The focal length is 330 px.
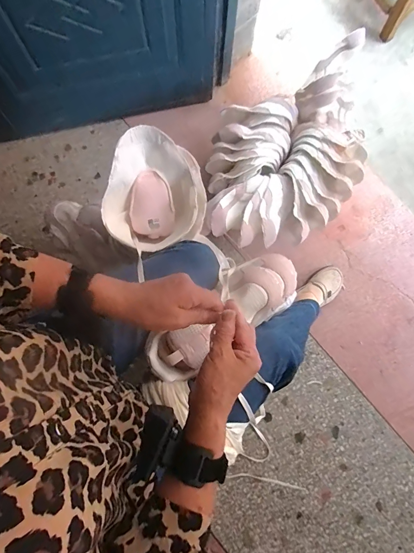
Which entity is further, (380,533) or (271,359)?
(380,533)

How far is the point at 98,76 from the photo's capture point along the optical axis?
3.070 ft

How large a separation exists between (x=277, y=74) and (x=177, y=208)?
0.883 meters

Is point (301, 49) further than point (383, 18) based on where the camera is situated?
No

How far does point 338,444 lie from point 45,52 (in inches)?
51.26

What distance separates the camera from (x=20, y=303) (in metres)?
0.341

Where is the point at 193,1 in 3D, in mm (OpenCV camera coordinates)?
(-34, -676, 818)

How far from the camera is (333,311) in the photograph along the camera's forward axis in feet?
3.289

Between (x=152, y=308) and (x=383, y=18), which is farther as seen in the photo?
(x=383, y=18)

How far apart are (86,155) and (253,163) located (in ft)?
1.815

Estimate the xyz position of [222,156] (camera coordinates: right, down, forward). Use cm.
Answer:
(4.1, -31.6, 88.0)

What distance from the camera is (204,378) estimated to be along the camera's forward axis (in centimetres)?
34.9

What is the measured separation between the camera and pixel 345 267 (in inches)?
41.04

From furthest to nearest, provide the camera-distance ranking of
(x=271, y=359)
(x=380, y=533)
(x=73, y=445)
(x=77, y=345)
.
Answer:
1. (x=380, y=533)
2. (x=271, y=359)
3. (x=77, y=345)
4. (x=73, y=445)

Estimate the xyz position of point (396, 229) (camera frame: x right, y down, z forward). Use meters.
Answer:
(0.624, -0.154, 1.094)

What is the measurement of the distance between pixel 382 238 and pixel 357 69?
67.6cm

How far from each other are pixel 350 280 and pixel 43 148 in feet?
3.449

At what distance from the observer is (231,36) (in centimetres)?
102.2

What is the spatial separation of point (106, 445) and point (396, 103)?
1487 mm

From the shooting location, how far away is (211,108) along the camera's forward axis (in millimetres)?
1156

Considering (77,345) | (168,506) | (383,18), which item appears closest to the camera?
(168,506)

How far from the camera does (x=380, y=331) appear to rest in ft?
3.318

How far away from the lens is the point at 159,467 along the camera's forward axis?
34.1 cm
